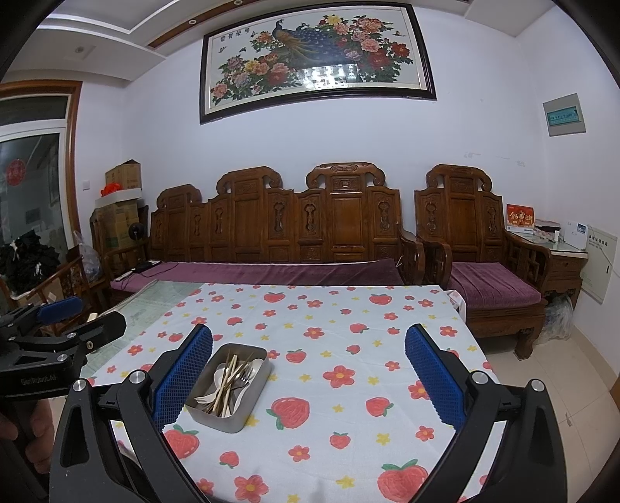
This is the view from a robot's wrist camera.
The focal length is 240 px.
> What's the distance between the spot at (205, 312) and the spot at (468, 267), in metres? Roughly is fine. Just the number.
1.4
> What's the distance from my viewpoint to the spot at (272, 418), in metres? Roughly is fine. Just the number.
0.4
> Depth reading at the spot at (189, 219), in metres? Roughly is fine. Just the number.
1.8
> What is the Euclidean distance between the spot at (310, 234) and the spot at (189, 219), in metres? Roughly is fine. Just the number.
1.0
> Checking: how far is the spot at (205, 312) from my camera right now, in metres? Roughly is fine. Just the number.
0.8
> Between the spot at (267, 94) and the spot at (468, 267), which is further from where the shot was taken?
spot at (267, 94)
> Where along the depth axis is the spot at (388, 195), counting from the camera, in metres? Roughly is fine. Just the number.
1.4
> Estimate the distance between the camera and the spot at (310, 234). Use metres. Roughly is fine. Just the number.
1.6
